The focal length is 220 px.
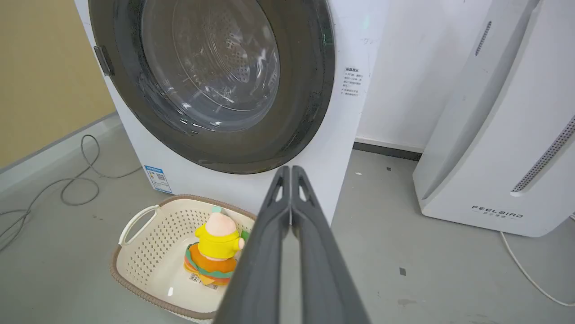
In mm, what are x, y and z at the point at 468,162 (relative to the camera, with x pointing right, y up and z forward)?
(472, -7, 561)

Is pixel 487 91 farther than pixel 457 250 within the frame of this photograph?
No

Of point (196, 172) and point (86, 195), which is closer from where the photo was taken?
point (196, 172)

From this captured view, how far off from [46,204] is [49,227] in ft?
0.40

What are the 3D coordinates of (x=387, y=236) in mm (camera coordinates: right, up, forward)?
(315, -237, 680)

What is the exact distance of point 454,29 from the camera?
0.67 meters

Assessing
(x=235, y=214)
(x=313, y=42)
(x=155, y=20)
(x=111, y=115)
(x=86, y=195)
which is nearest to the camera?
(x=313, y=42)

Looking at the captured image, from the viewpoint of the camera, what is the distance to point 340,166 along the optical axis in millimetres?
484

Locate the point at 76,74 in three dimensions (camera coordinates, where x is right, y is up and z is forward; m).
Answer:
(-0.898, 0.365, 0.909)

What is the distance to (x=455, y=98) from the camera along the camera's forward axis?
0.62 metres

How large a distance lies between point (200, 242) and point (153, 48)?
17.68 inches

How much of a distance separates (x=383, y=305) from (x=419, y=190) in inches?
16.48

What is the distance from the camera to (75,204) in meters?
0.74

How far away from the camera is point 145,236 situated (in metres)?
0.52

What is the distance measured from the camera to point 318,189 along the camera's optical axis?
54.2 cm

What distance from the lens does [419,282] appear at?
56.9cm

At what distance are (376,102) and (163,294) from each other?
92.5cm

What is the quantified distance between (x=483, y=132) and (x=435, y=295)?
0.42 metres

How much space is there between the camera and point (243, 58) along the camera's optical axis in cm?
43.7

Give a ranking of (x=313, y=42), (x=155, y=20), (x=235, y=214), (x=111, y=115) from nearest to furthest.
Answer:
1. (x=313, y=42)
2. (x=155, y=20)
3. (x=235, y=214)
4. (x=111, y=115)

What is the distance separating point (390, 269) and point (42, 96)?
1.37 meters

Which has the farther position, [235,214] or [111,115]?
[111,115]

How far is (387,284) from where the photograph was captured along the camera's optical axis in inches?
22.26
